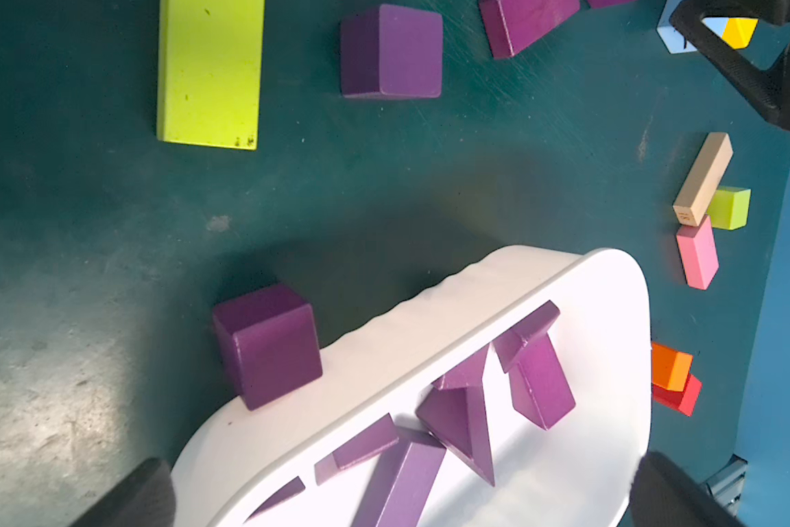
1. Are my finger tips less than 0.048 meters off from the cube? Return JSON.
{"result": false}
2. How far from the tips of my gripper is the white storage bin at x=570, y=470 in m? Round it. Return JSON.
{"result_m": 0.23}
